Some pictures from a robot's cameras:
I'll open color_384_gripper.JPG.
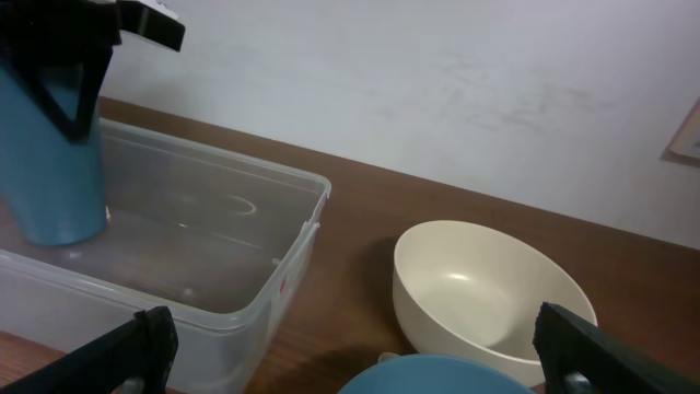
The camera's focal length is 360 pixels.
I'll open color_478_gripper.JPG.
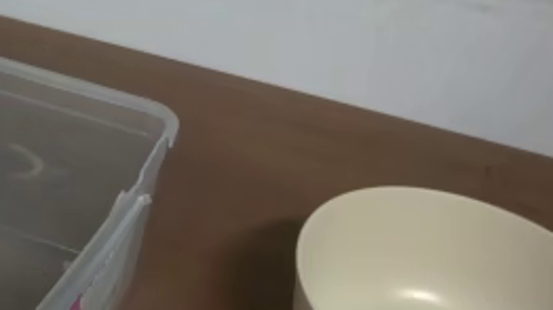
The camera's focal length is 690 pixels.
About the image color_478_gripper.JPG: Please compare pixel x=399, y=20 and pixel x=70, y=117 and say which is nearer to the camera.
Pixel x=70, y=117.

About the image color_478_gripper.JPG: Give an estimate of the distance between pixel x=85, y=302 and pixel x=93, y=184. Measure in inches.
4.7 inches.

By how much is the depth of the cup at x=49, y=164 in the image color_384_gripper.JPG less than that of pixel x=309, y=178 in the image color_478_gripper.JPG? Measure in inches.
8.7 inches.

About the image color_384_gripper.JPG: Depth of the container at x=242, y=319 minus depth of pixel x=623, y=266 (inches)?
-12.0 inches.

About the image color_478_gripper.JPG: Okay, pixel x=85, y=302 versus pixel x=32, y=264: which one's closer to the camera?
Pixel x=85, y=302.

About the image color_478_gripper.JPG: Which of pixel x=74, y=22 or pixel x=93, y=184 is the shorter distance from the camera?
Pixel x=93, y=184.

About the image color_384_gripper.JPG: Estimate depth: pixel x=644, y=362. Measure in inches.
2.5 inches.

